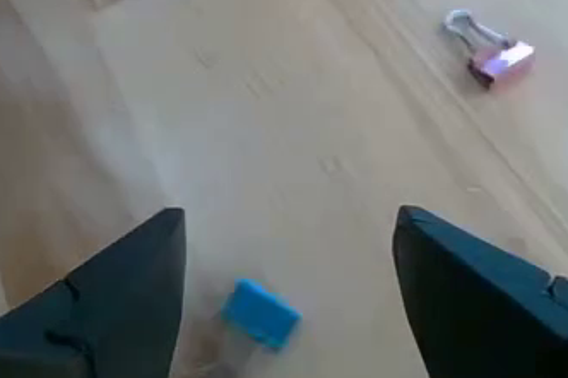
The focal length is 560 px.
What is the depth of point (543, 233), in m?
0.123
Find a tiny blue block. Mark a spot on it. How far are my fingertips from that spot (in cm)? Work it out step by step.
Where the fingertips would meet: at (299, 232), depth ≈ 10.9 cm
Tiny blue block: at (259, 313), depth ≈ 11.6 cm
Ahead = object depth − fingertip depth = 11.6 − 10.9 = 0.7 cm
Right of the fingertips ≈ -0.8 cm
Down from the fingertips ≈ 1.8 cm
Straight-line distance = √(ahead² + right² + down²) = √(0.7² + (-0.8)² + 1.8²) = 2.1 cm
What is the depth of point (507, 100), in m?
0.137
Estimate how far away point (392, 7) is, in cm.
15.1
